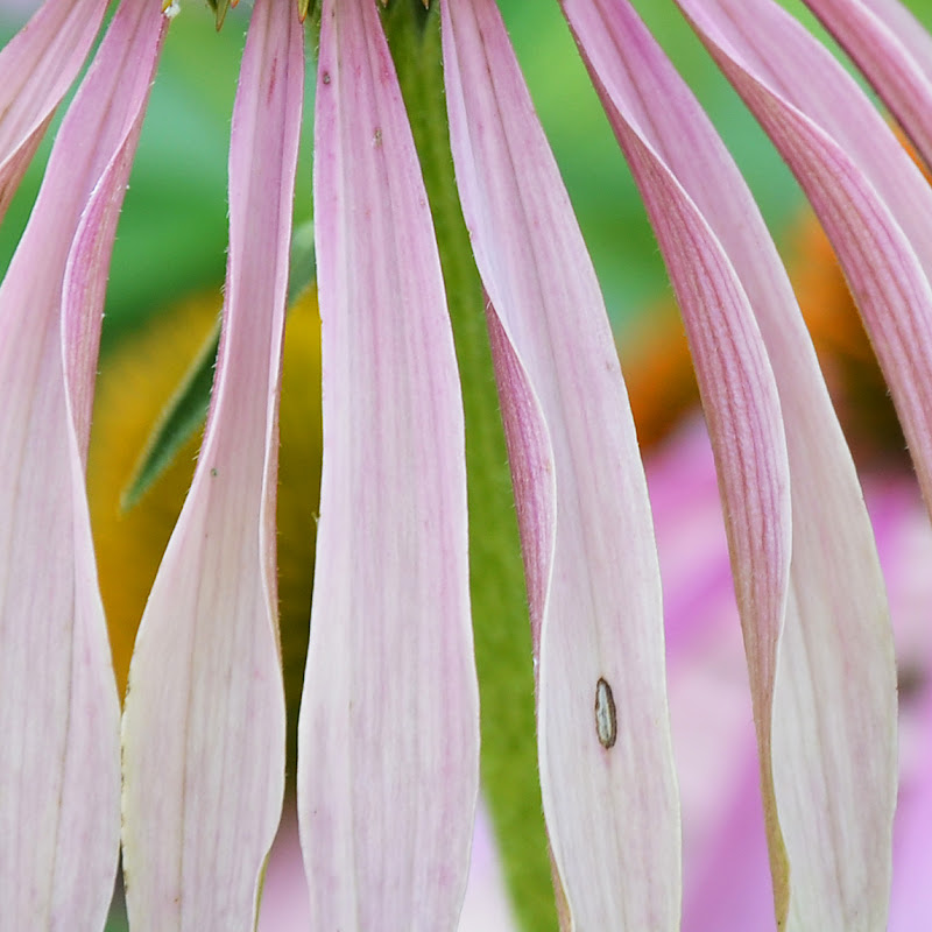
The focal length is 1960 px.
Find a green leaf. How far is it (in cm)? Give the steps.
Position in the image: (176, 422)
Edges: (127, 510), (218, 317)
Apparent size = sqrt((218 - 127)^2 + (510 - 317)^2) = 213 px
Physical size ≈ 1.2 cm
Depth = focal length * physical size / apparent size = 1960 * 1.2 / 213 = 11.0 cm
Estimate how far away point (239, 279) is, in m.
0.099
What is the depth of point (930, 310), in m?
0.096
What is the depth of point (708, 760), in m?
0.158
